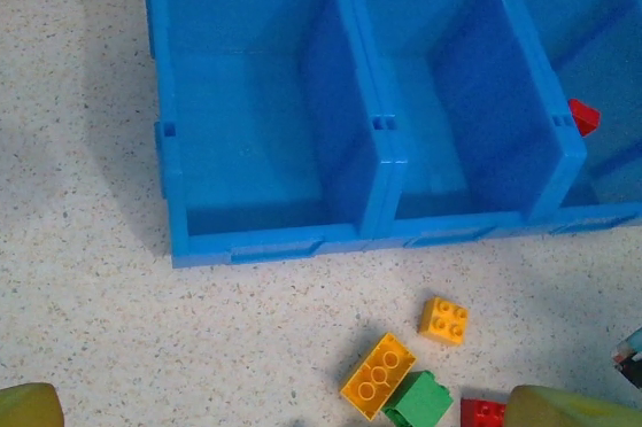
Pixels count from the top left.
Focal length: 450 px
Is the gripper located right or left of the small orange brick at (443, 320) in the camera view? Left.
To line up with the blue tray at (253, 247), does the gripper go right or left? Left.
What vertical direction in the picture is the long orange brick at (378, 374) from the blue tray at (253, 247), up or down? Down.
right or left: where does the long orange brick at (378, 374) have to go to get to the blue tray at (253, 247)? Left.
